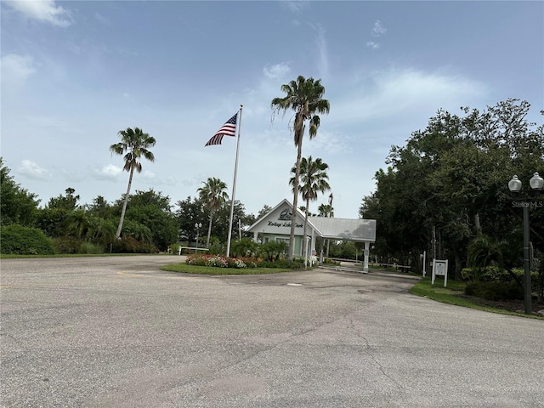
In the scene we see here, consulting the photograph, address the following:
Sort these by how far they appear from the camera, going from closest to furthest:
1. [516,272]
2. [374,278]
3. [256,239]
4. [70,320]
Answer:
[70,320] → [516,272] → [374,278] → [256,239]

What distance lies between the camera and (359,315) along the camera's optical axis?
850cm

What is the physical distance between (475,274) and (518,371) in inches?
507

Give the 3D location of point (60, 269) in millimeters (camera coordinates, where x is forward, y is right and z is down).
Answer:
(14703, -8370, 2577)

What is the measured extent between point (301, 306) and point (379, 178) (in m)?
34.0

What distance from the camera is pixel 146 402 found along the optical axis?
11.1ft

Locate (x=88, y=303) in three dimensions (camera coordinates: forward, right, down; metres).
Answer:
(7.76, -3.83, 2.07)

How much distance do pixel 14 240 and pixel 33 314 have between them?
19269 mm

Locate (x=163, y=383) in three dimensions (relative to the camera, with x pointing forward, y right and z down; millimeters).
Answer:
(3818, -1115, 1850)

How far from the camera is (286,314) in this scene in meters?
8.00

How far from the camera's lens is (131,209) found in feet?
160

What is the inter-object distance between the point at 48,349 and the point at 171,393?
6.93 feet

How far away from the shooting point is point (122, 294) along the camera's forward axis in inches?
360

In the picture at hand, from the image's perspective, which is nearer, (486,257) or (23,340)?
(23,340)

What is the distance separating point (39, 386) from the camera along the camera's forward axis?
3574 millimetres

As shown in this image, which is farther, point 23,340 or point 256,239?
point 256,239

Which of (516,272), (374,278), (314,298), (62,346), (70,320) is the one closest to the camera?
(62,346)

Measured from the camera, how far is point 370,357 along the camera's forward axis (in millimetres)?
5141

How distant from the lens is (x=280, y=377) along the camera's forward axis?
4.15 metres

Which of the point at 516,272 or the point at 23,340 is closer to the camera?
the point at 23,340

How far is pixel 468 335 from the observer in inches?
278

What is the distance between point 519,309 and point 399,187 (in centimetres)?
1995

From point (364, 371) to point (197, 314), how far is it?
380 cm
